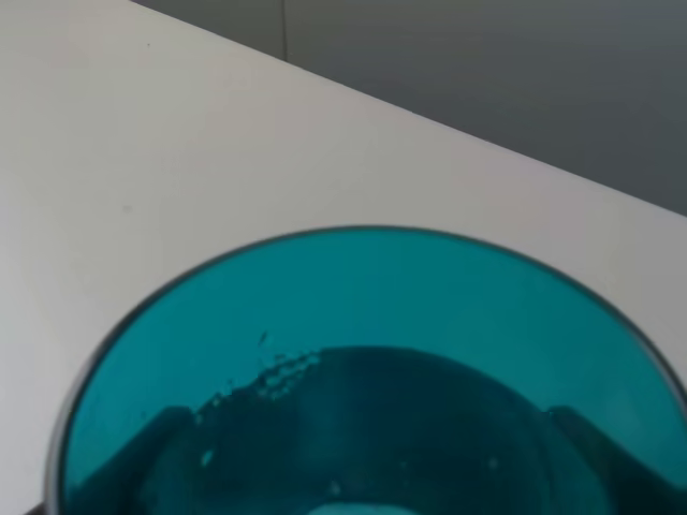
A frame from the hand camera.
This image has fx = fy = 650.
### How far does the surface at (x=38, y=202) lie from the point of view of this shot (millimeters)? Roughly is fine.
316

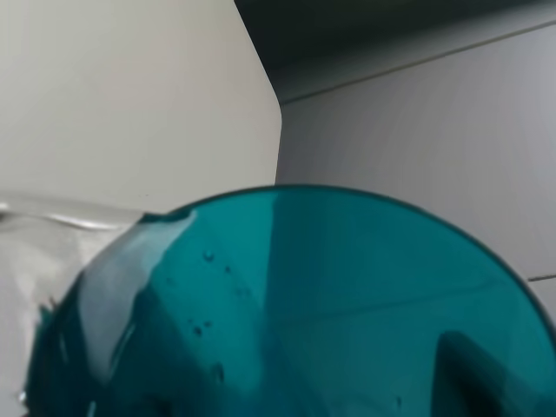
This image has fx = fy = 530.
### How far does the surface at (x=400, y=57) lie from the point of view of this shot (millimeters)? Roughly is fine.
650

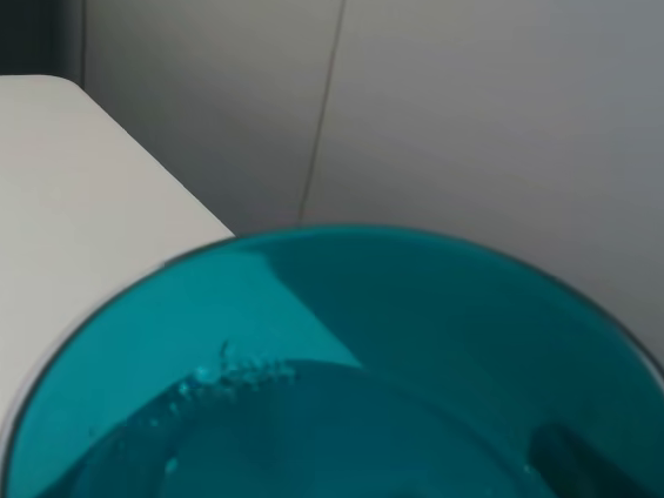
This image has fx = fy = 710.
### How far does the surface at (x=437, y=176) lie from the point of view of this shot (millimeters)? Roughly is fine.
485

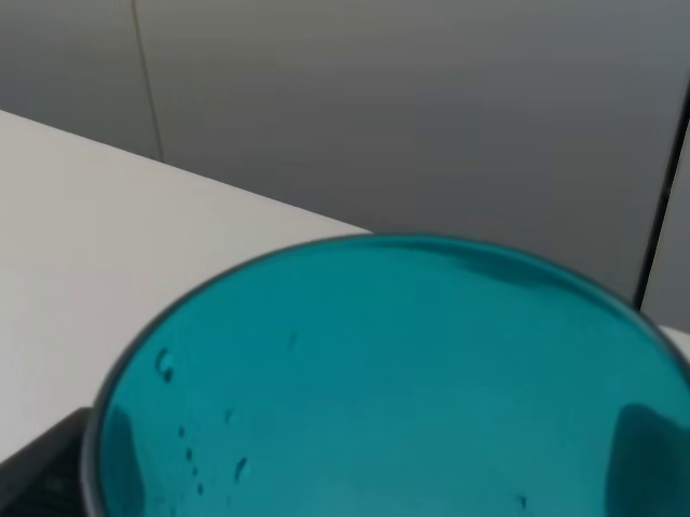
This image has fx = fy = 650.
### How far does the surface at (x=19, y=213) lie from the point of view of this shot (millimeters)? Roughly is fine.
333

